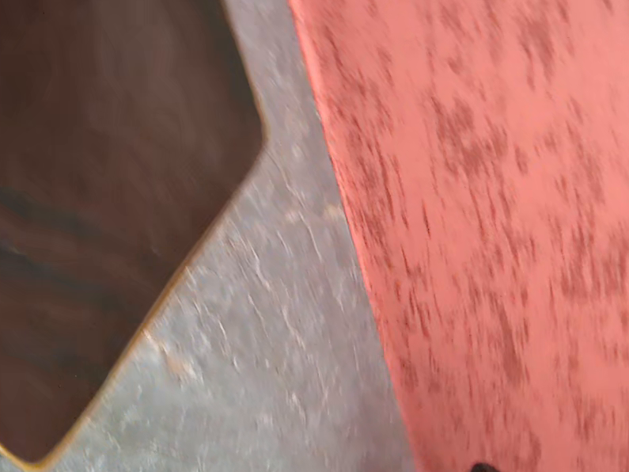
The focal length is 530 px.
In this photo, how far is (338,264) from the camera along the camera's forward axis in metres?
0.526

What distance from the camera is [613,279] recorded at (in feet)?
1.673

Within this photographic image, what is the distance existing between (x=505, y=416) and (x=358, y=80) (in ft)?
1.319

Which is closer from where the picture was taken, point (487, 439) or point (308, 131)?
point (308, 131)

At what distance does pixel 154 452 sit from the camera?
1.005 ft

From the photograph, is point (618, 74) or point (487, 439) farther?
point (487, 439)

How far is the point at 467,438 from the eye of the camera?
28.59 inches

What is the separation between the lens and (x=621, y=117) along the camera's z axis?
0.426 meters

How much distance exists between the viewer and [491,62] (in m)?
0.432

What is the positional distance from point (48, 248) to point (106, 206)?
31 millimetres

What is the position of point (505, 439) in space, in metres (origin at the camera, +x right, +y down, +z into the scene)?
(0.208, 0.215, 0.698)

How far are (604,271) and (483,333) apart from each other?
135 mm

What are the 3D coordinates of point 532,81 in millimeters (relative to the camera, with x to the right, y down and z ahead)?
(153, -108, 431)

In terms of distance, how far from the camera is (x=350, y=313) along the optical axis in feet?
1.831

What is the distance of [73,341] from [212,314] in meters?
0.166

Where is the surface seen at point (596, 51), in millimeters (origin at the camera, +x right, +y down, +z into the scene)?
(184, -118, 405)

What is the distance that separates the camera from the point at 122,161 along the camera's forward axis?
0.207m

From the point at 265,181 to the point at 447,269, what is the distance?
0.244m

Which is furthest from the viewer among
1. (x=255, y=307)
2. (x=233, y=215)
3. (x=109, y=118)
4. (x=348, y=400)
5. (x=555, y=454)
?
(x=555, y=454)

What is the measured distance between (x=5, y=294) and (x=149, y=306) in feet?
0.231

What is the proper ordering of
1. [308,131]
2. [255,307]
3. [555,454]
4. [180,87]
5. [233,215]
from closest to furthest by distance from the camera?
1. [180,87]
2. [233,215]
3. [255,307]
4. [308,131]
5. [555,454]

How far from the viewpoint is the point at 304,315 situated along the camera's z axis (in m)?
0.467

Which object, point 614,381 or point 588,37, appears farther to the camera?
point 614,381
